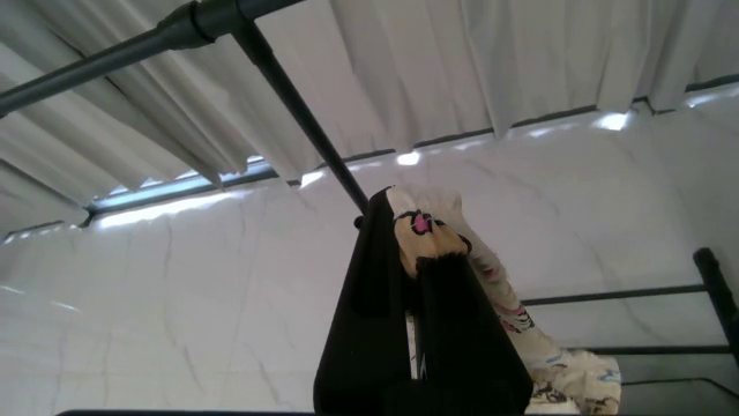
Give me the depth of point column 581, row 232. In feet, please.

4.0

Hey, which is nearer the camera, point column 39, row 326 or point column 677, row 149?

point column 677, row 149

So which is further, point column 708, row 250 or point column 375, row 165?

point column 375, row 165

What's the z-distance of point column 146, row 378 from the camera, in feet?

4.9

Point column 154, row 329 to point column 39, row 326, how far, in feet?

2.6

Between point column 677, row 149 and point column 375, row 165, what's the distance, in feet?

3.5

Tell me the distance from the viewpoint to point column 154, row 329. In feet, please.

5.3

